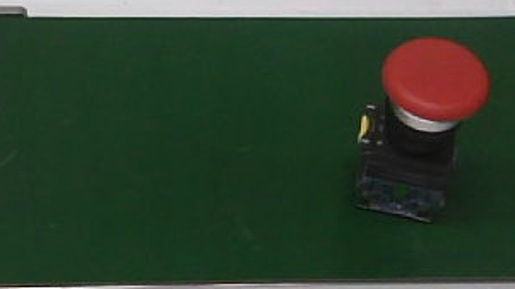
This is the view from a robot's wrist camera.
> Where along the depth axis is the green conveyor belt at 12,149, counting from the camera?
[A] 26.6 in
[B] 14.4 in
B
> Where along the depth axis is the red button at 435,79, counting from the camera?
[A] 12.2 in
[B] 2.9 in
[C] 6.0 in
A
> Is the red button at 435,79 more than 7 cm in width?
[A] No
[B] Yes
A
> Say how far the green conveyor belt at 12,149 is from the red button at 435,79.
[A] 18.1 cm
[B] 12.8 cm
A
